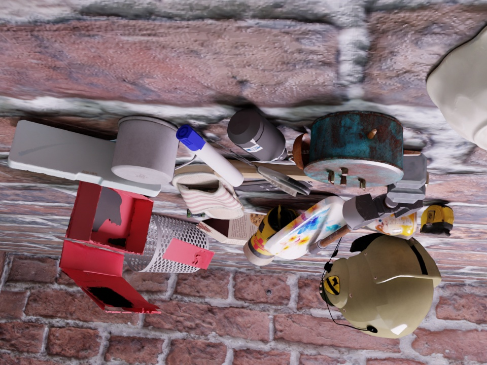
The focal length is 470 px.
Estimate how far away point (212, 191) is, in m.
0.856
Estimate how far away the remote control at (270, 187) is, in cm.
85.7
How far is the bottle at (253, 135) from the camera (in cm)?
57.6
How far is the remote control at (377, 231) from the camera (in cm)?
101.1
